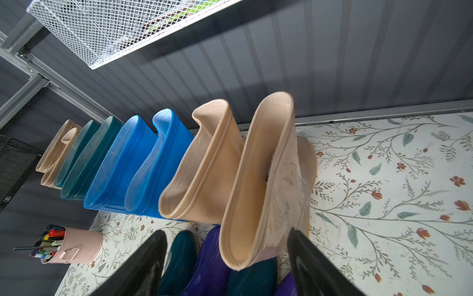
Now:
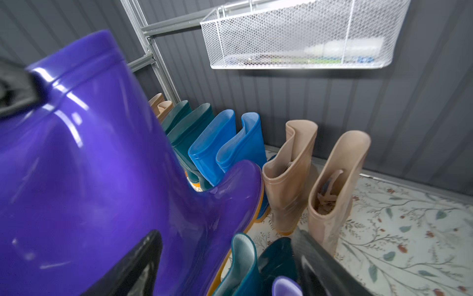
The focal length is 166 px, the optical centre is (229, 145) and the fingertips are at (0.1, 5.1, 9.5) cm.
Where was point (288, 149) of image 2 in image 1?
[199, 150]
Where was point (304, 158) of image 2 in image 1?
[224, 150]
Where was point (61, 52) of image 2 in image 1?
out of view
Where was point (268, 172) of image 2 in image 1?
[169, 205]
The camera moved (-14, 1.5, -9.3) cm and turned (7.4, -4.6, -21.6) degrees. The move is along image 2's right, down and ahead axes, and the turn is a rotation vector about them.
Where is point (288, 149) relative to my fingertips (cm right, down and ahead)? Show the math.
Match in image 1: (199, 150)
Lens distortion: small
Corrected for the turn = (199, 150) rotated by (-7.4, 4.6, 21.6) degrees = (208, 162)
Parallax in x = 208 − 288 = -80 px
Pixels from centre = 208 − 229 = -21 px
Depth = (focal length × move right − pixels from centre × move ahead) ÷ parallax = (166 × (-14) − (-21) × (-9.3)) ÷ (-80) = (-2324 − 195.3) ÷ (-80) = -2519.3 ÷ (-80) = 31.5 cm
Right of the camera = (x − centre x) × depth ÷ focal length = (288 − 229) × 31.5 ÷ 166 = 11.2 cm
Down from the camera = (y − centre y) × depth ÷ focal length = (149 − 145) × 31.5 ÷ 166 = 0.8 cm
From the fingertips = (right, down, depth) − fingertips = (11.2, 0.8, 31.5) − (0.1, 5.1, 9.5) = (11.1, -4.3, 22.0) cm
Between the fingers? no
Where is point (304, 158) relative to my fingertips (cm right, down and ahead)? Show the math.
Match in image 1: (224, 150)
Lens distortion: small
Corrected for the turn = (224, 150) rotated by (-7.4, 4.6, 21.6) degrees = (232, 171)
Parallax in x = 232 − 304 = -72 px
Pixels from centre = 232 − 229 = 3 px
Depth = (focal length × move right − pixels from centre × move ahead) ÷ parallax = (166 × (-14) − 3 × (-9.3)) ÷ (-72) = (-2324 − (-27.9)) ÷ (-72) = -2296.1 ÷ (-72) = 31.9 cm
Right of the camera = (x − centre x) × depth ÷ focal length = (304 − 229) × 31.9 ÷ 166 = 14.4 cm
Down from the camera = (y − centre y) × depth ÷ focal length = (158 − 145) × 31.9 ÷ 166 = 2.5 cm
From the fingertips = (right, down, depth) − fingertips = (14.4, 2.5, 31.9) − (0.1, 5.1, 9.5) = (14.3, -2.6, 22.4) cm
Between the fingers? no
